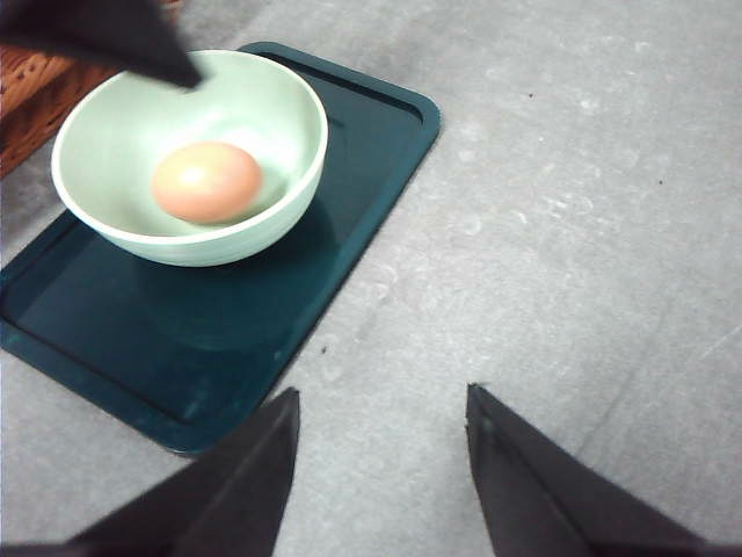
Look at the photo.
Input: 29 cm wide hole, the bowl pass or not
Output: yep
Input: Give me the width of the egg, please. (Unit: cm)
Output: 5.5 cm
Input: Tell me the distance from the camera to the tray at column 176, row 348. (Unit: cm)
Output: 26.7 cm
